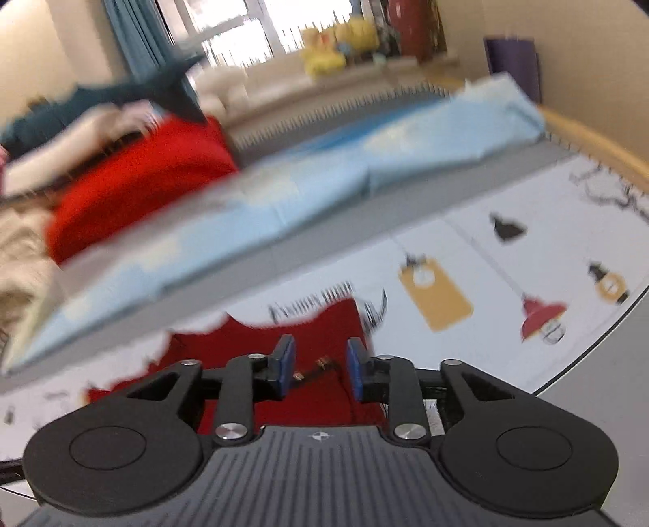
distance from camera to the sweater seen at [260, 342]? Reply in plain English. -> The camera sees the sweater seen at [260, 342] at a depth of 38 centimeters.
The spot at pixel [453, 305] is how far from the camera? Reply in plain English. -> The spot at pixel [453, 305] sits 35 centimeters from the camera.
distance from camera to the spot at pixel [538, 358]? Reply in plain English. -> The camera is separated from the spot at pixel [538, 358] by 26 centimeters.
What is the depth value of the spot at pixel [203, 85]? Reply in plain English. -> The spot at pixel [203, 85] lies at roughly 96 centimeters from the camera.
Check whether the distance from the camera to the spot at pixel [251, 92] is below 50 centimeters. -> No
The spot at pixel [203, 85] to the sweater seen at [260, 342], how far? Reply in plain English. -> The 3D distance between the spot at pixel [203, 85] and the sweater seen at [260, 342] comes to 107 centimeters.
